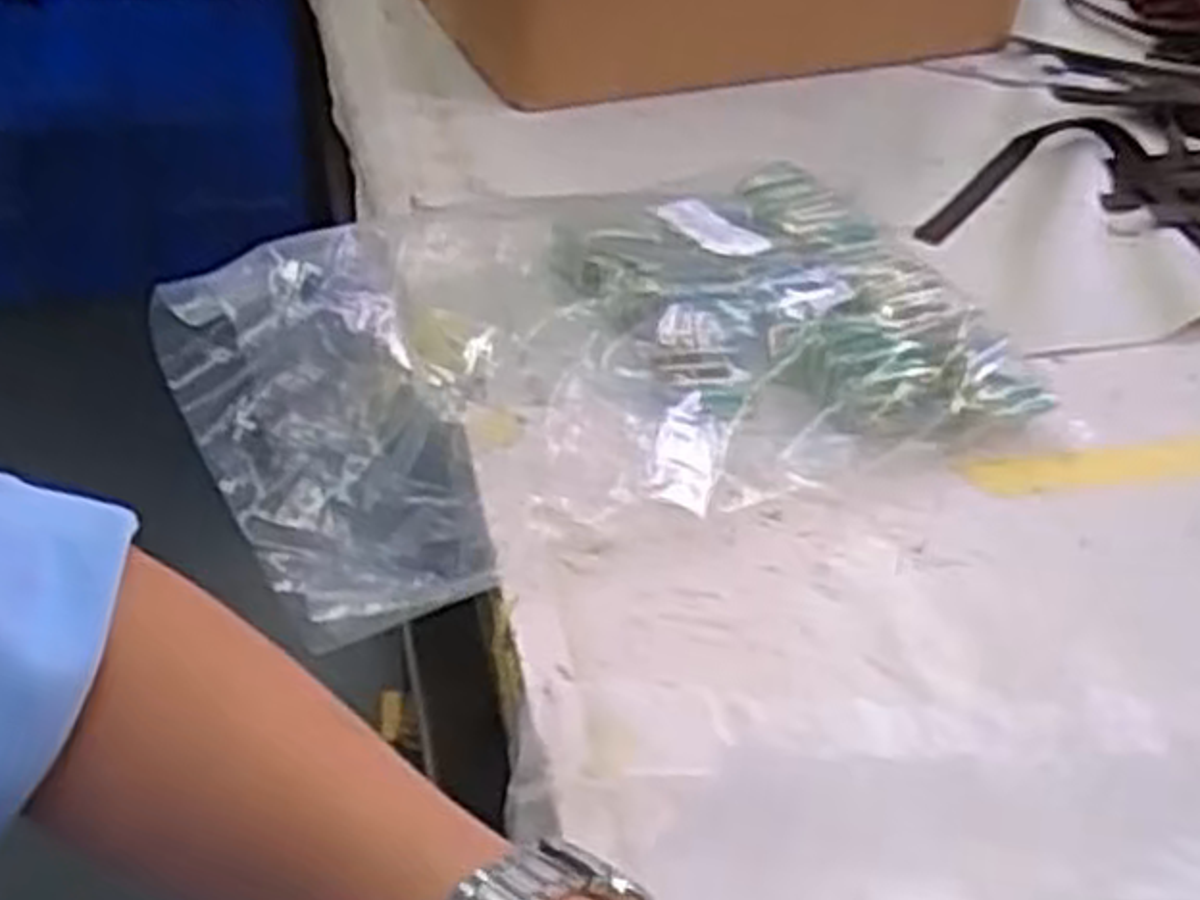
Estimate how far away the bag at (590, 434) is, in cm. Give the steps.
Endpoints: (212, 474), (917, 251)
Physical span: about 33.3 cm
Span in pixels = sqrt((917 - 212)^2 + (474 - 251)^2) = 739 px
Focal length: about 1420 px
Depth = focal length * physical span / span in pixels = 1420 * 33.3 / 739 = 64.0 cm
